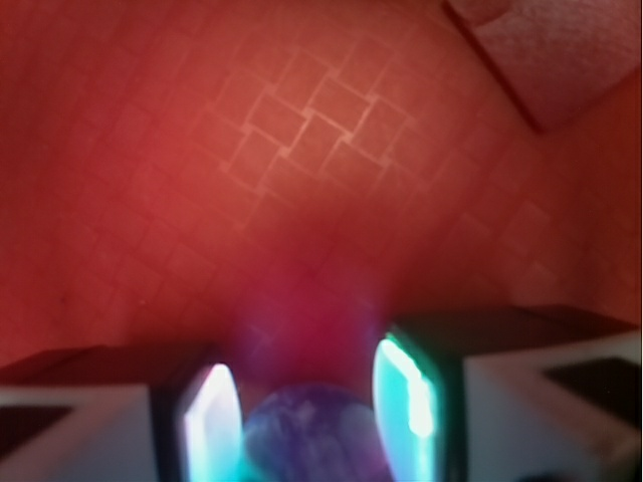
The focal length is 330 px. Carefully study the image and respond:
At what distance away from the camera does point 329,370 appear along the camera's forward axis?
6.3cm

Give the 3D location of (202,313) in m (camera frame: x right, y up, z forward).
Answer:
(-0.020, -0.013, 0.063)

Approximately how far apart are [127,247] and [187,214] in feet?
0.045

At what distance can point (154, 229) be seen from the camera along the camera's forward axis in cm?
6.1

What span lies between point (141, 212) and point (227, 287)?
0.021 meters

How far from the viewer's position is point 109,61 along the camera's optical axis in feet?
0.190

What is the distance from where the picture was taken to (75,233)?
62mm

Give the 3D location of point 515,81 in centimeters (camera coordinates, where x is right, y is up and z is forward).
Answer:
(3.5, 2.7, 5.2)

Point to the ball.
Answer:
(306,432)

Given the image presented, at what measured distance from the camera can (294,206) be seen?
0.059 metres

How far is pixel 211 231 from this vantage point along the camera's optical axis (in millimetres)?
61

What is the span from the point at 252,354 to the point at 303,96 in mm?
48

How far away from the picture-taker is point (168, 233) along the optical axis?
0.200 ft

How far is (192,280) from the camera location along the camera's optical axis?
62 millimetres

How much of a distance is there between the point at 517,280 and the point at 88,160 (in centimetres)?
8.3
